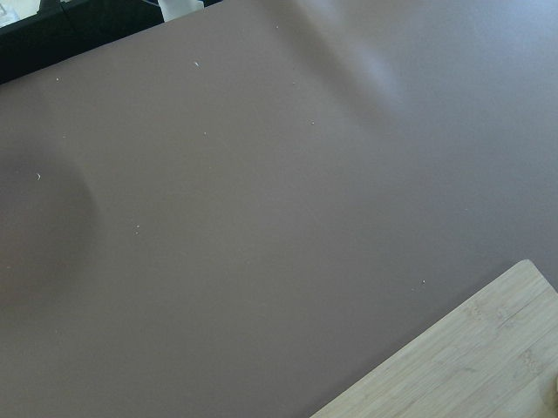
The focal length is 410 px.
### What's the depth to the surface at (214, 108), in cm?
approx. 47.0 centimetres

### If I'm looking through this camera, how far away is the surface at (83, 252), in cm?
approx. 40.6 centimetres

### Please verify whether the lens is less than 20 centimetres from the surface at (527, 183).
no

